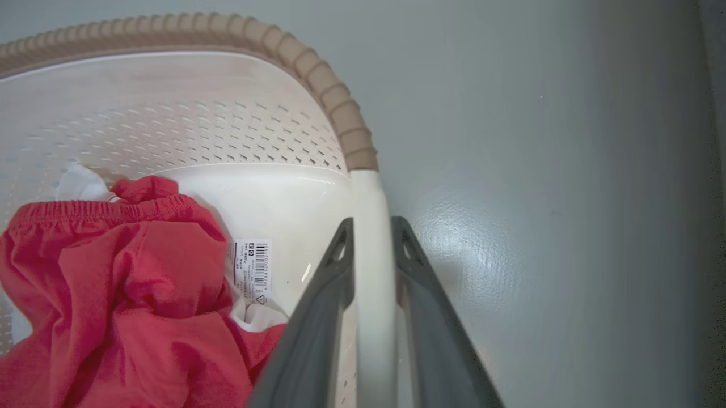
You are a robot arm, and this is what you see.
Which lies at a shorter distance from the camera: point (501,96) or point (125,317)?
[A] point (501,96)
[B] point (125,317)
B
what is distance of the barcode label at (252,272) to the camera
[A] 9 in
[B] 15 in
A
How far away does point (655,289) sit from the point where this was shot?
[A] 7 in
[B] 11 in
A
